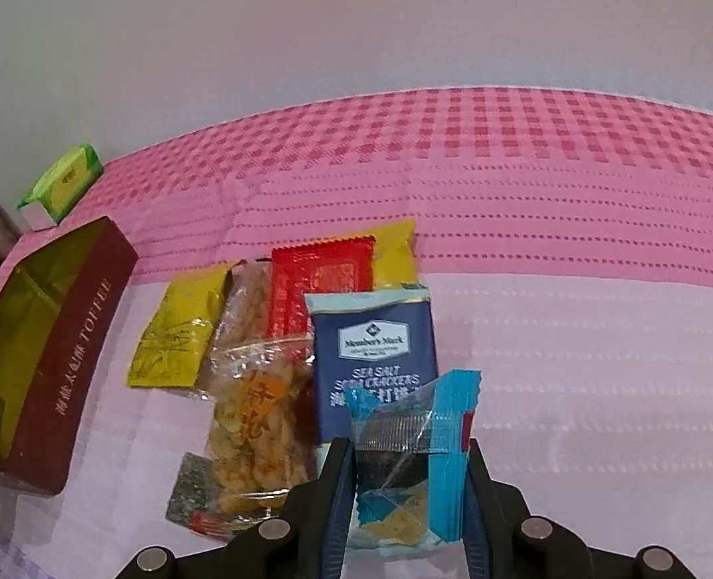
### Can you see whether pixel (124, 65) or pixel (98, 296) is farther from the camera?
pixel (124, 65)

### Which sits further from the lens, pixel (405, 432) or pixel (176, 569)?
pixel (405, 432)

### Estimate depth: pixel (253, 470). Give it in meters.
0.141 metres

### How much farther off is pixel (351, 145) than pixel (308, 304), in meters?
0.186 metres

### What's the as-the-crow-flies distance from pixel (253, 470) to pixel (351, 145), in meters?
0.314 metres

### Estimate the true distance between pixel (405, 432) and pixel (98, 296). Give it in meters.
0.296 metres

